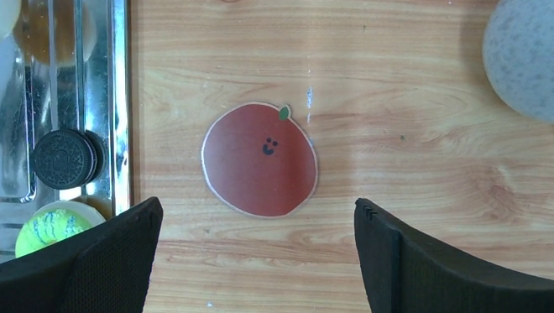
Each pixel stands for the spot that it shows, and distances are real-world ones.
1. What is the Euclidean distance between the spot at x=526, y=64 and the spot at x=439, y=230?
~0.125 metres.
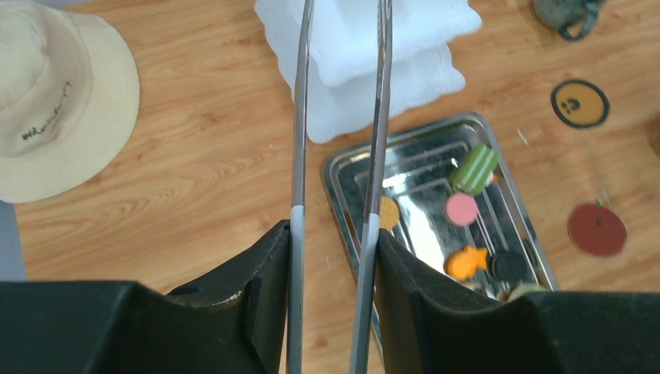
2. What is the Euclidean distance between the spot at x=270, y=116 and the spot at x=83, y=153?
~0.261 metres.
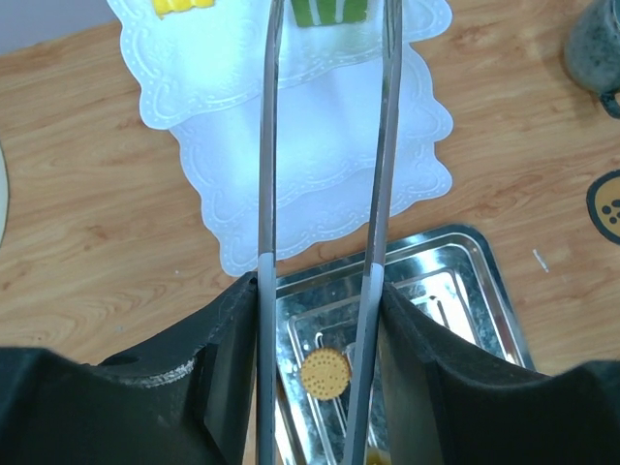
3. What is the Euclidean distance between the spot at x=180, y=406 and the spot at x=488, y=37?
~0.517 metres.
